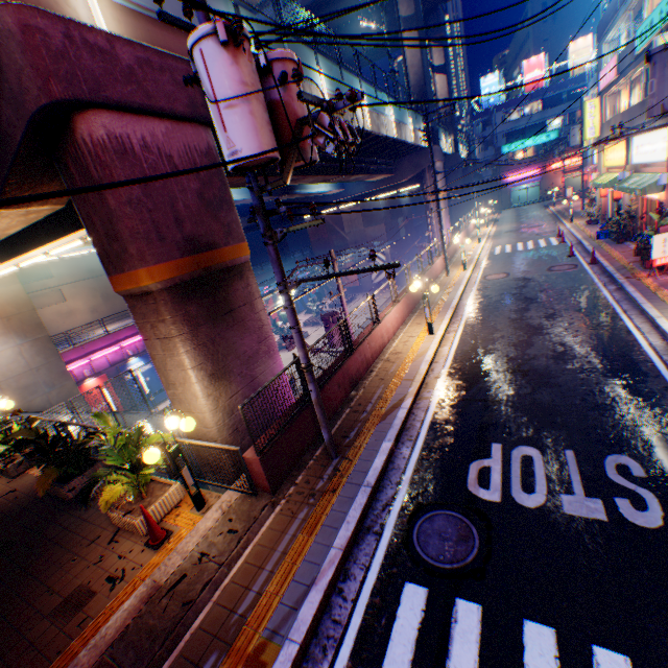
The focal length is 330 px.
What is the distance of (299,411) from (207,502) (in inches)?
106

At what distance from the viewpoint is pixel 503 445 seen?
714 centimetres

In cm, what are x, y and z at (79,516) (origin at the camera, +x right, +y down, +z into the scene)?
(-589, 422, 775)

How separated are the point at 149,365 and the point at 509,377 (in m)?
28.0

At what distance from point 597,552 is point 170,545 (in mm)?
7064

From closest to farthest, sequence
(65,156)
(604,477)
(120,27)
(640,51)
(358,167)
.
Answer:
(604,477) < (65,156) < (120,27) < (640,51) < (358,167)

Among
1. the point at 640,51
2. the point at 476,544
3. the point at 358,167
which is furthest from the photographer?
the point at 358,167

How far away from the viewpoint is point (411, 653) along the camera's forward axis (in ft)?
13.9

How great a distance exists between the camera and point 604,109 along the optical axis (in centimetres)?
2266

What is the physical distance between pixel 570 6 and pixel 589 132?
296 feet

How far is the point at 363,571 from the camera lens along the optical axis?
5340 millimetres

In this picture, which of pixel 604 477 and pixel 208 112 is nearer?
pixel 604 477

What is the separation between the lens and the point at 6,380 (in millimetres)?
17500

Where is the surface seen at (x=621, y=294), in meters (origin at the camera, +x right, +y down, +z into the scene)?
(11.06, -1.51, 12.84)

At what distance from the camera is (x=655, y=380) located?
25.9 ft

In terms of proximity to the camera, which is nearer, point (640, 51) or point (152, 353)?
point (152, 353)

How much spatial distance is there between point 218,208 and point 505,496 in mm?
8739

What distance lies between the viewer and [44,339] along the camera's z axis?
62.2ft

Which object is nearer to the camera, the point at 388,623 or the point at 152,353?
the point at 388,623

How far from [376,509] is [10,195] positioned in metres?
9.84

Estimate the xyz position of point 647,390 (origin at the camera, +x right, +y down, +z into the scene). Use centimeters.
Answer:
(716, 130, 762)

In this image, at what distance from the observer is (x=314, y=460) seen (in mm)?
7836

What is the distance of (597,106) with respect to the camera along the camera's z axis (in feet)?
76.3
